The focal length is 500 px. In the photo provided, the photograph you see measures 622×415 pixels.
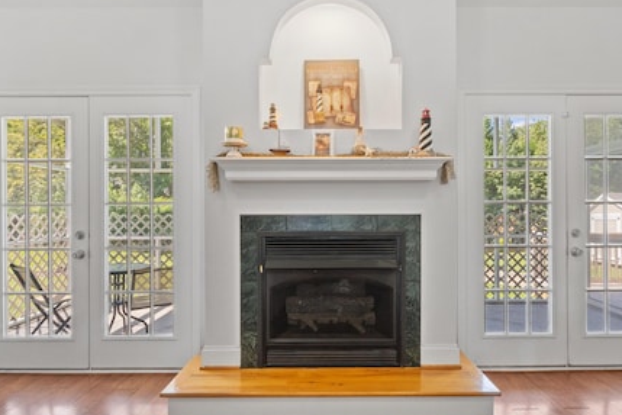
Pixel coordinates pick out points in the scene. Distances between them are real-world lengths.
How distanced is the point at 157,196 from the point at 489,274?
276 cm

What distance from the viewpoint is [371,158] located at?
10.1 ft

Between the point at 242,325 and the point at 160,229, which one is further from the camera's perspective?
the point at 160,229

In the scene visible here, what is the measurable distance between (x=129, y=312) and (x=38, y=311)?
73 centimetres

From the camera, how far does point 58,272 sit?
4.10 metres

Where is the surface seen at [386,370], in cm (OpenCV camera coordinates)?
(49, 105, 319)

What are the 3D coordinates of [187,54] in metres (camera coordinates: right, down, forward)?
(-0.97, -1.22, 4.03)

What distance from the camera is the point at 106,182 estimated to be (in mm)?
4085

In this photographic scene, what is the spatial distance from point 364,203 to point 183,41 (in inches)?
79.5

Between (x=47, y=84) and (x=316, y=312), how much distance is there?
2796 mm

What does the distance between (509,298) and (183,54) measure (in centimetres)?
326

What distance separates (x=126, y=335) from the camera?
4061mm

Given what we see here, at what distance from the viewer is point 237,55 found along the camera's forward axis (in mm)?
3296

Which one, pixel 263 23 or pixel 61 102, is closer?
pixel 263 23

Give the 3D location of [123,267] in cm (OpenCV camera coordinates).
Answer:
(-150, 49, 409)

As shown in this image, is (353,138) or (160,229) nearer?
(353,138)

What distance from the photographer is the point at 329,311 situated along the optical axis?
11.2ft

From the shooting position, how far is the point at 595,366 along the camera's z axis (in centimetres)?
390

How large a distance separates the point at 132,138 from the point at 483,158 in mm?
2831

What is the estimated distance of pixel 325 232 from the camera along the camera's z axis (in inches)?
130

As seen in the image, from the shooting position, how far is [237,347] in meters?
3.30
